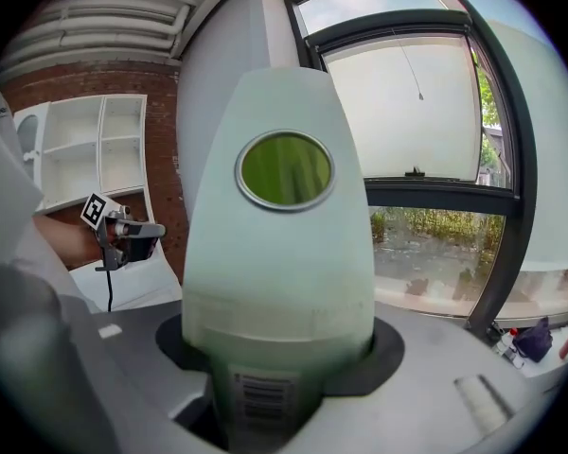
The photo places the spot at pixel (362, 106) at a depth of 518 mm.
The estimated depth of the spot at pixel (387, 287) from the camera is 640 mm.
In this photo, of the spot at pixel (404, 272) and the spot at pixel (195, 190), the more distant one is the spot at pixel (195, 190).
The segment joining the spot at pixel (222, 253) and the spot at pixel (404, 272) has a length of 839 mm.
The spot at pixel (192, 184) sits 929 mm from the camera.
